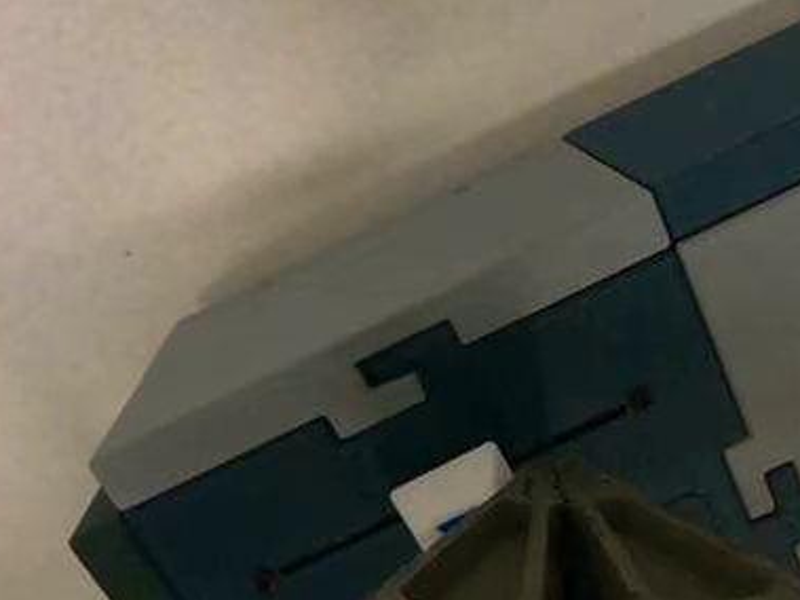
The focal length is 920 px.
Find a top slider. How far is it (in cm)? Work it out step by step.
Pixel: (452, 491)
Edges: (403, 523), (506, 457)
Apparent size = √((506 - 403)² + (523 - 457)²) = 122 px
True size ≈ 2.0 cm
Distance from the camera = focal length × true size / apparent size = 920 × 2.0 / 122 = 15.1 cm
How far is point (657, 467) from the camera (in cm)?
15.6
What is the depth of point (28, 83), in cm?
20.4
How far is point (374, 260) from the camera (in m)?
0.177
